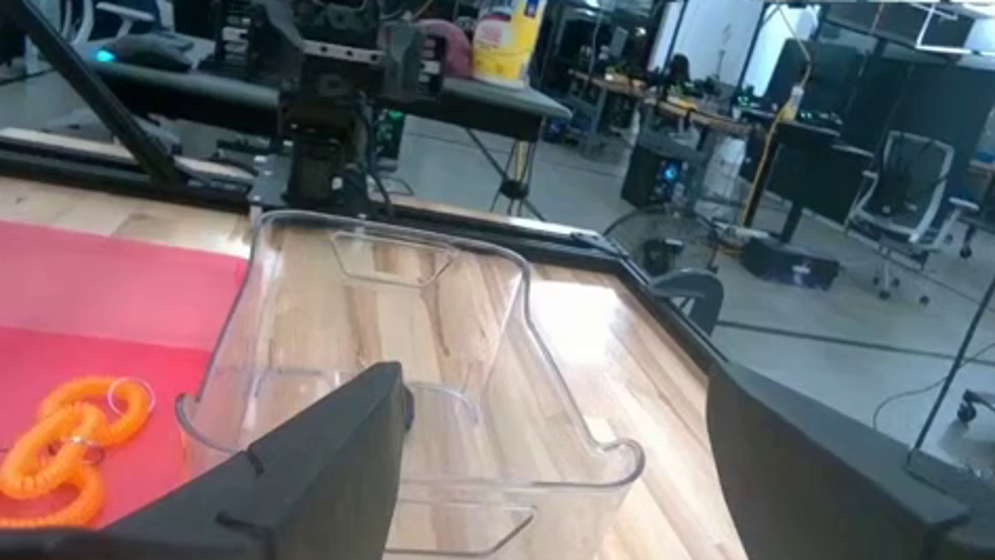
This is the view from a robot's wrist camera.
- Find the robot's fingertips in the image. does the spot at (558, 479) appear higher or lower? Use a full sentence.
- In the image, the spot at (558, 479) appears lower than the robot's fingertips.
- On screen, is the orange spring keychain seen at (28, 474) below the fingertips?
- Yes.
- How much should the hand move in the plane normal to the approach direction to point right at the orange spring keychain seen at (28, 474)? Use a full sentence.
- The in-plane displacement from the gripper axis to the orange spring keychain seen at (28, 474) amounts to 9 inches left and 5 inches down.
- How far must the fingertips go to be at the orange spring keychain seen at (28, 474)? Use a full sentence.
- The separation between the fingertips and the orange spring keychain seen at (28, 474) measures 12 inches.
